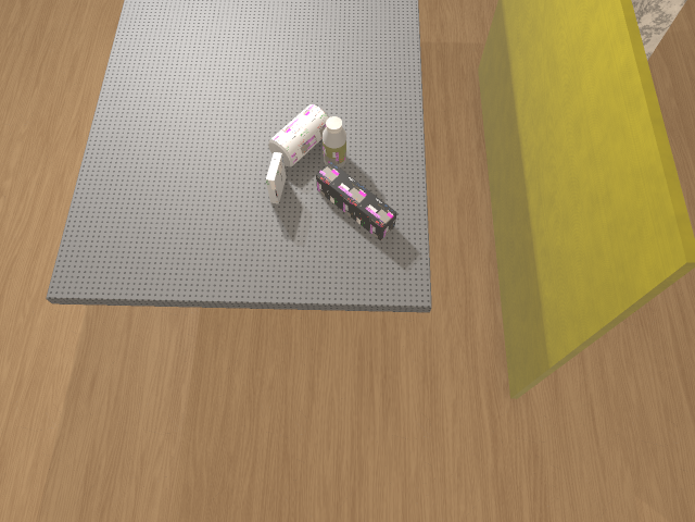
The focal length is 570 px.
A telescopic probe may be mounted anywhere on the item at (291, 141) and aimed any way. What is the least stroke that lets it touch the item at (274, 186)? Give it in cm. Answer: 1.6 cm.
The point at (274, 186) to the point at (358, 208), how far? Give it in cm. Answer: 16.1 cm.
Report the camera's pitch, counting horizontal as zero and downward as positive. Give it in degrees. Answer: 65 deg.
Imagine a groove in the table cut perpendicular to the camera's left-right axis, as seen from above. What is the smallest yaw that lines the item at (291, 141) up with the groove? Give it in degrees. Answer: 40 deg.
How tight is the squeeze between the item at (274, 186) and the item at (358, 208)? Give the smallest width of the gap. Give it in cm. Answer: 6.6 cm.
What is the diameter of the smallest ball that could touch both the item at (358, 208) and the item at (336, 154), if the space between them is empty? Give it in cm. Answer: 2.0 cm.
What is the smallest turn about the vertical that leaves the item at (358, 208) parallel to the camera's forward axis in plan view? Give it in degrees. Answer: 48 deg.
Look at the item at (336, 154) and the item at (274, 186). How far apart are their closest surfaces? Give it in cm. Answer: 8.3 cm.
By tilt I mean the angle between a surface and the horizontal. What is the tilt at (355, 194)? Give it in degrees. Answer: 0 deg.
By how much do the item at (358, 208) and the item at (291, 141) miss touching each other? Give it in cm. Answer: 6.2 cm.
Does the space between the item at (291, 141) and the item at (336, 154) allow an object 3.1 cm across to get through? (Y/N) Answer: N.
